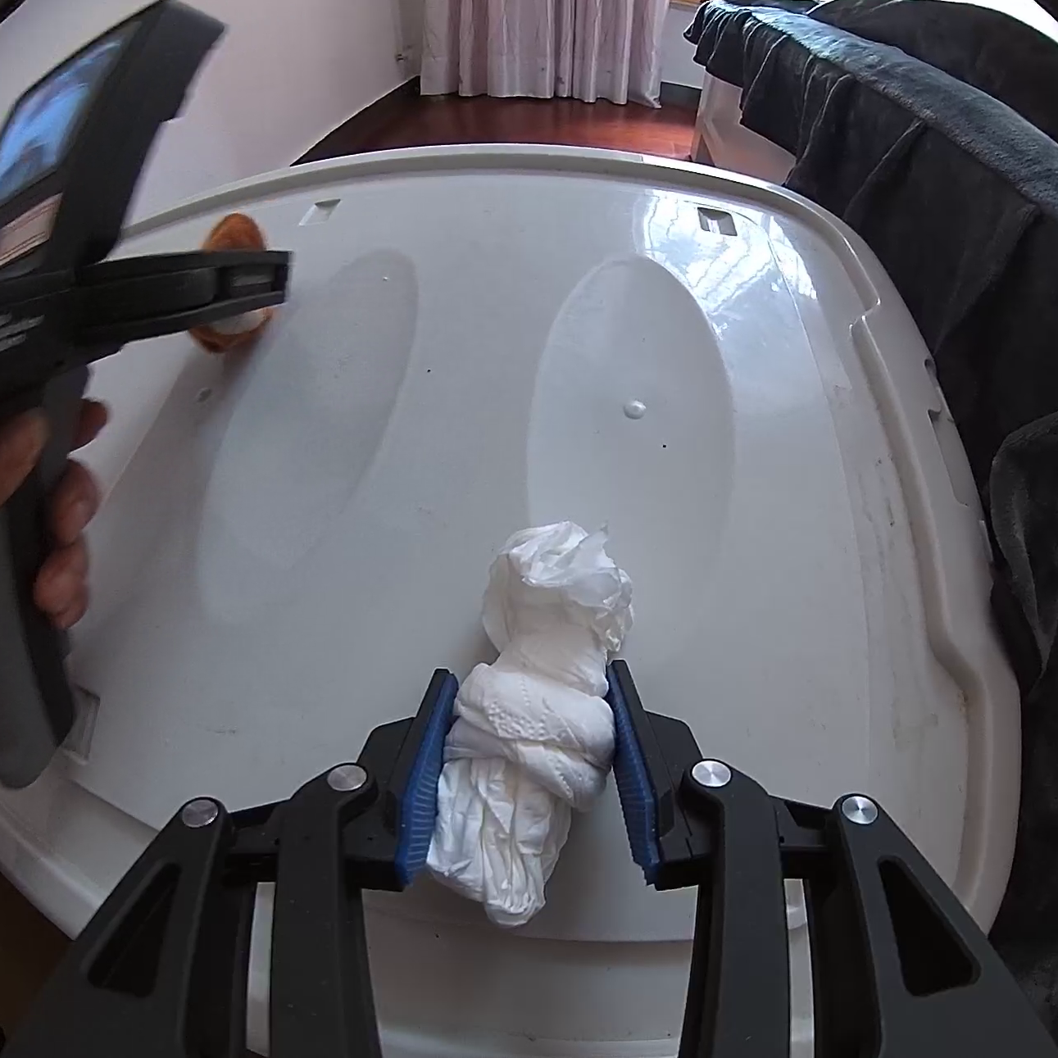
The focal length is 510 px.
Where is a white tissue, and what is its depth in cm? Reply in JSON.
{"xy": [528, 749], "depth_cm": 8.9}
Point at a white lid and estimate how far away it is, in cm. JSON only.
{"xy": [310, 508], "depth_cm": 15.1}
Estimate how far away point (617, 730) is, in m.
0.092
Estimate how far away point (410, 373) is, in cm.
17.2
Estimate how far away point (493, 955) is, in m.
0.099
